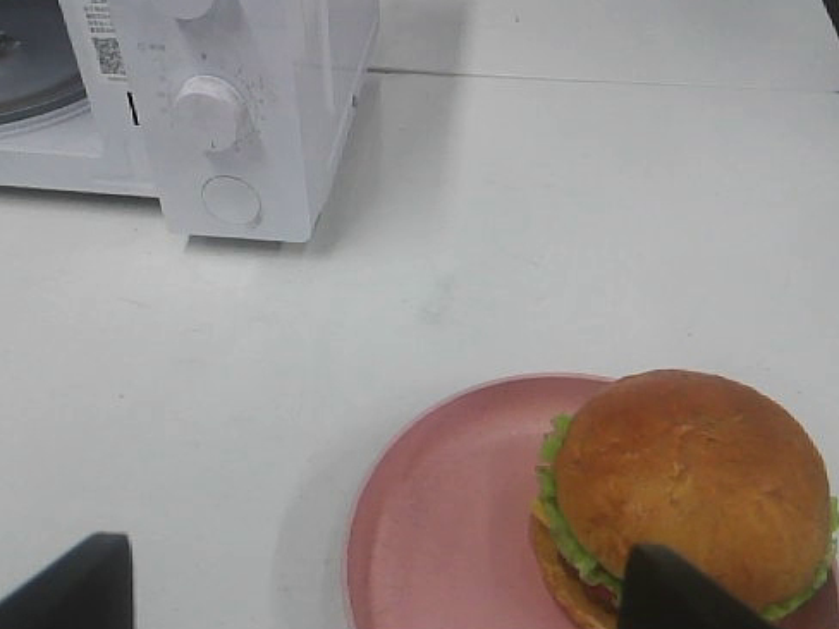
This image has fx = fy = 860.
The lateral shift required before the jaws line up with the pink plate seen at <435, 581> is 0.027 m to the right.
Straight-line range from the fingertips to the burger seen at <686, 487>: 0.215 m.
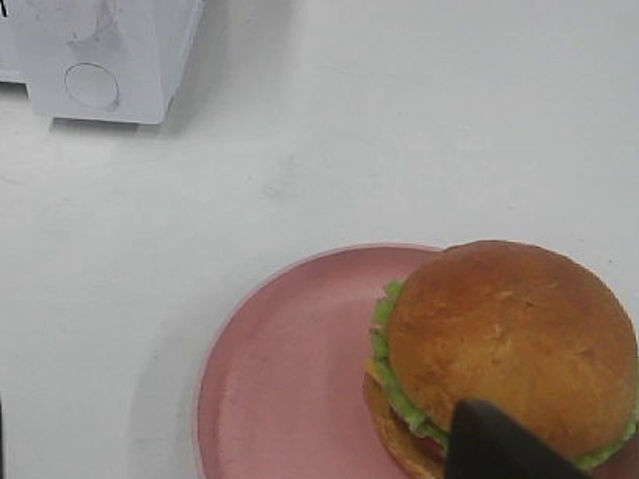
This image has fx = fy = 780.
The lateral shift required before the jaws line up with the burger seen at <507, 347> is 0.111 m to the right.
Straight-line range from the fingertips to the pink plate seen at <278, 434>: 0.276 m.
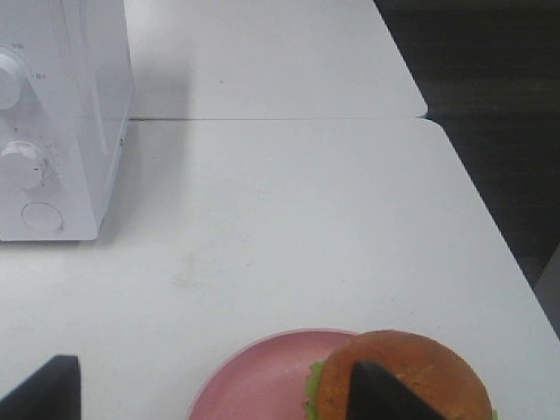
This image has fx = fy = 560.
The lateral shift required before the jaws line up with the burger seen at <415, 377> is 0.115 m to the right.
